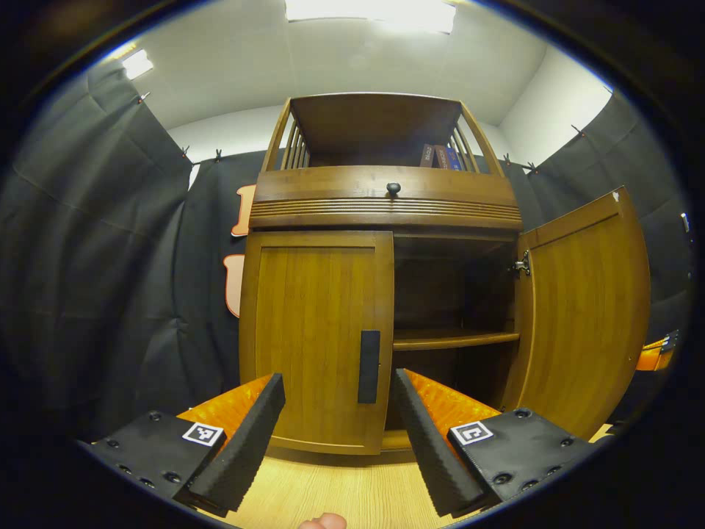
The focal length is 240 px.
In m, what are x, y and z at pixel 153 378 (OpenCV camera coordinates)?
(-0.788, 0.521, 0.578)

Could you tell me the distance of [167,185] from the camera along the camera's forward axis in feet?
2.60

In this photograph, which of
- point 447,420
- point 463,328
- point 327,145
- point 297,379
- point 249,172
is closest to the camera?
point 447,420

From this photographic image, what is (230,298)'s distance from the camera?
86.7 centimetres

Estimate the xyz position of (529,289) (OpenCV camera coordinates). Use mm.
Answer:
(328, 49, 342)

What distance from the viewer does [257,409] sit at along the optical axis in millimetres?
90

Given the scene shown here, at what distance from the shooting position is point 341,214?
0.41 meters

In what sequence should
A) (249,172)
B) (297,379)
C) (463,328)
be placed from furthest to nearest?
(249,172)
(463,328)
(297,379)

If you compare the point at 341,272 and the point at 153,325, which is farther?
the point at 153,325

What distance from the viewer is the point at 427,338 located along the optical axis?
0.43 meters

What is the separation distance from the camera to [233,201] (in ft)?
3.16

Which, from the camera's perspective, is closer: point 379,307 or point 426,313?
point 379,307

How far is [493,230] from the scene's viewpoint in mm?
390

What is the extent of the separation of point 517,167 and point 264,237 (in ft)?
4.53

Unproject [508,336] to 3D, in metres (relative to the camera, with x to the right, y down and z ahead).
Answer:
(0.295, 0.149, 0.350)

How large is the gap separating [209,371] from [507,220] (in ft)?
4.05

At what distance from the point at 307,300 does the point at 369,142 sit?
2.432ft

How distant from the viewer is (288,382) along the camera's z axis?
1.170ft

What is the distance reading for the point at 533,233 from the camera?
342 millimetres

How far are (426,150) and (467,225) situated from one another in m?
0.43

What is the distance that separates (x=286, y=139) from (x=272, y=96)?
1.93 meters

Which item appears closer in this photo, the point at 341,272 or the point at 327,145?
the point at 341,272

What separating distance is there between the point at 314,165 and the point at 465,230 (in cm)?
70.5
